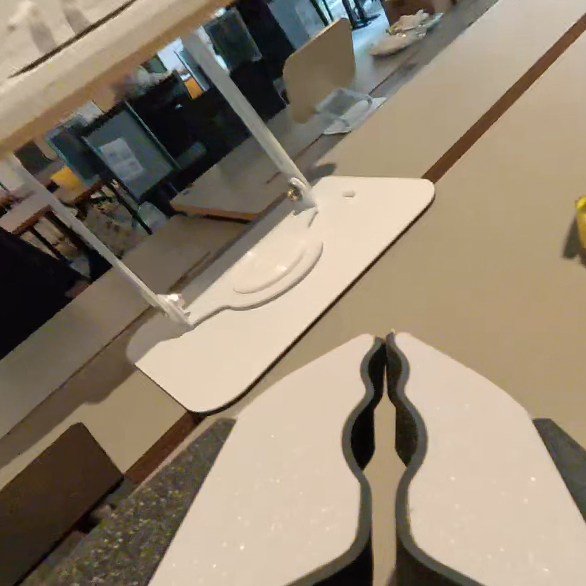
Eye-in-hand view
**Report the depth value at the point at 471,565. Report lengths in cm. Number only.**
6

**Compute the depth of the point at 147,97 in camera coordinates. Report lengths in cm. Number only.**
250

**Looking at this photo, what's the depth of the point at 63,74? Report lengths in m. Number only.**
0.33

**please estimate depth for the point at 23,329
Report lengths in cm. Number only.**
244

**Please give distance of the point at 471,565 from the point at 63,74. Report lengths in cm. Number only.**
34

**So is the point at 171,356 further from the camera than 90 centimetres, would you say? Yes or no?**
No

